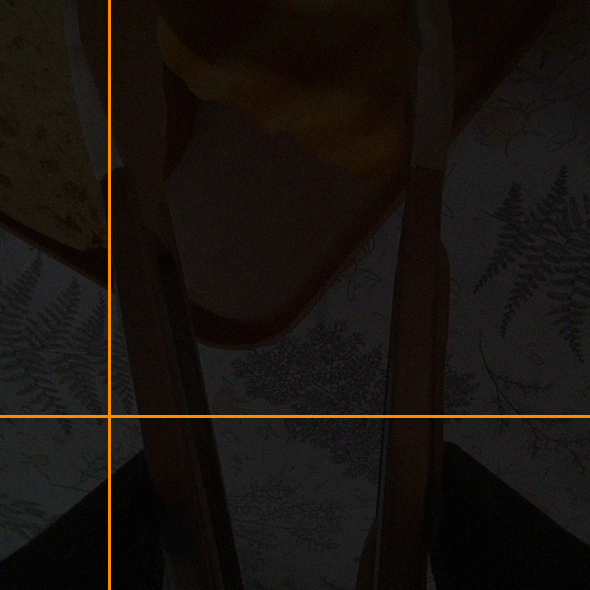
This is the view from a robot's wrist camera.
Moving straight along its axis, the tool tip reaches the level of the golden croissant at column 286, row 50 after 8cm.
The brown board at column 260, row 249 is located 12cm from the end effector's fingertips.
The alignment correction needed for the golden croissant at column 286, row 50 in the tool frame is 0cm left and 7cm up.
